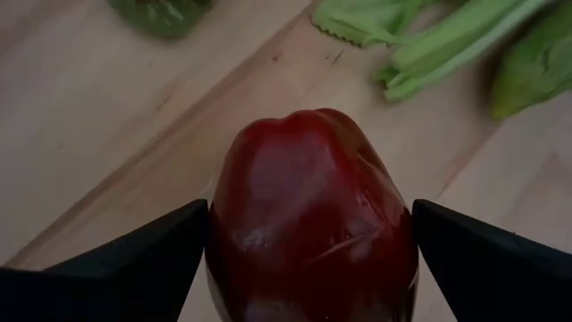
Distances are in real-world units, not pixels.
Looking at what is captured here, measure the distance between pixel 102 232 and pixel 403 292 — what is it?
12.9 cm

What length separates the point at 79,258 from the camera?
0.202 feet

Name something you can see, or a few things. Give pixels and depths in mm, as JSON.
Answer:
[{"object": "wooden worktop", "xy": [99, 117], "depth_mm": 129}]

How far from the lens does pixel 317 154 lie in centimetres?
8.6

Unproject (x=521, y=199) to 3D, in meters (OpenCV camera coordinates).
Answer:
(0.175, 0.026, 0.215)

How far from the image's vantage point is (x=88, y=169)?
0.424 ft

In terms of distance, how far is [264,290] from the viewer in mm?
81

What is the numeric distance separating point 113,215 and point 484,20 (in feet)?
0.730

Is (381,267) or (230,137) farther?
(230,137)

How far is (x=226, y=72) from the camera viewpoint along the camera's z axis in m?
0.146

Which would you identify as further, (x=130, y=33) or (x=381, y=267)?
(x=130, y=33)

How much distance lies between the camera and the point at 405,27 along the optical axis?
6.34 inches

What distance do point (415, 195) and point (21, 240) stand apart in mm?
206

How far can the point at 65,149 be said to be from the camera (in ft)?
0.413

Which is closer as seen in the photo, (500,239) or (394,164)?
(500,239)

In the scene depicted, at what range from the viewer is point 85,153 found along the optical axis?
0.128 metres

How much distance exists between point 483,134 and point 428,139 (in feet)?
0.160

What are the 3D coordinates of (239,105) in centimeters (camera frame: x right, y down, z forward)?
(-2.5, -3.0, 14.9)
